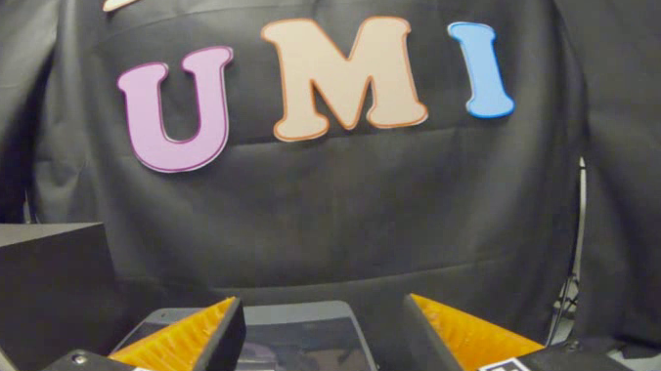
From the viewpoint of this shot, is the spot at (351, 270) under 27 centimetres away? No.
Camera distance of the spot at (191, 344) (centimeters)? 9.9 centimetres.
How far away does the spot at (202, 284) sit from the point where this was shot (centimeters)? 51.2 centimetres.
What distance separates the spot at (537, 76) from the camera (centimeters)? 53.1 centimetres.
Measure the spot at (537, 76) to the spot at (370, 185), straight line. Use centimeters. 44.8 centimetres.
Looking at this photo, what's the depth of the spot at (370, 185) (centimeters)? 52.1 centimetres.
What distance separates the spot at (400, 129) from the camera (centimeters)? 51.7 centimetres.
